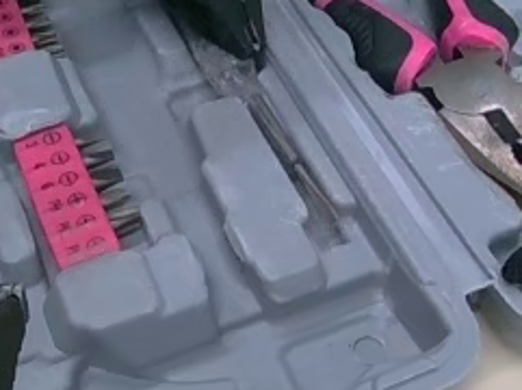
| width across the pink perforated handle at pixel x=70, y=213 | 0.6 in |
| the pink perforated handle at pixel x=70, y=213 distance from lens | 8.7 in |
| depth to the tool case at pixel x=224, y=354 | 8.0 in |
